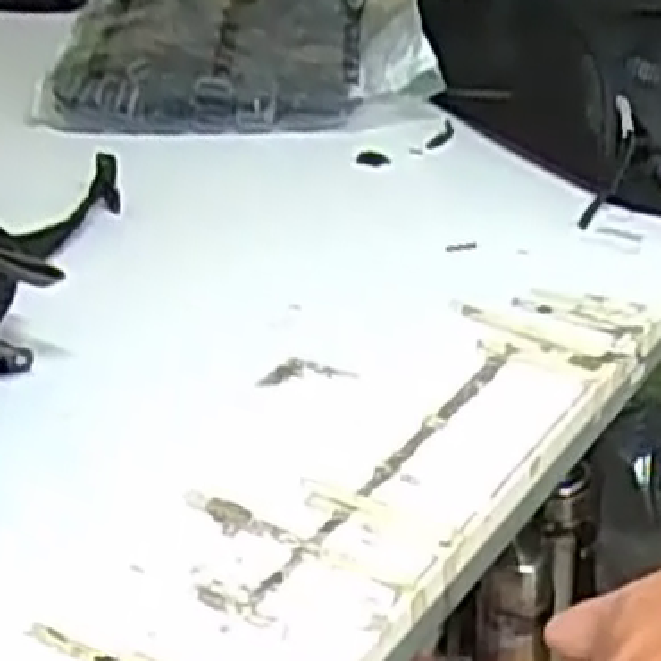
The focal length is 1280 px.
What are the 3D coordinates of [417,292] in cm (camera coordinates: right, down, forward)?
(4.9, -2.1, 73.3)

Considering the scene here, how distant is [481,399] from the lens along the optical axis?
64.0 centimetres

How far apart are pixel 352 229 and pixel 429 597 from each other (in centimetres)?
30.6

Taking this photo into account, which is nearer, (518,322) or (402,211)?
(518,322)

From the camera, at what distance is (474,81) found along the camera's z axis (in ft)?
2.910

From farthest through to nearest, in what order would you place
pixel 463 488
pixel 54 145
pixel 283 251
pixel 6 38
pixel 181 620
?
pixel 6 38 > pixel 54 145 > pixel 283 251 > pixel 463 488 > pixel 181 620

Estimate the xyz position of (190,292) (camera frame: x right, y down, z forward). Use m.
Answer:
(-0.083, -0.022, 0.760)

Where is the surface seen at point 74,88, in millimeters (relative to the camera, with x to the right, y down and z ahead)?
(-176, -164, 897)

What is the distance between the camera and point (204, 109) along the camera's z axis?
2.966 ft

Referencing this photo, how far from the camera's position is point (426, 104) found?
909 millimetres

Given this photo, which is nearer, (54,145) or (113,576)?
(113,576)

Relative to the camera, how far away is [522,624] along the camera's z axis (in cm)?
108.5

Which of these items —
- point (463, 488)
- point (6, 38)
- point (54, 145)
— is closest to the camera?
point (463, 488)

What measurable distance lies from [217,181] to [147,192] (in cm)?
4.6

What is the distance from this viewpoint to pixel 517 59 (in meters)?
0.850

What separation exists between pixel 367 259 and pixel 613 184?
0.161 m

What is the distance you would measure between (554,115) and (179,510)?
38.0 centimetres

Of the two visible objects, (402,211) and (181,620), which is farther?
(402,211)

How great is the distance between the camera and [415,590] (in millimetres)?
536

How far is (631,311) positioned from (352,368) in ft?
0.510

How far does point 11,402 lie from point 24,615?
0.159 metres

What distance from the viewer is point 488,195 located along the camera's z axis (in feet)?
2.705

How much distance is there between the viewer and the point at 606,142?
2.648 feet
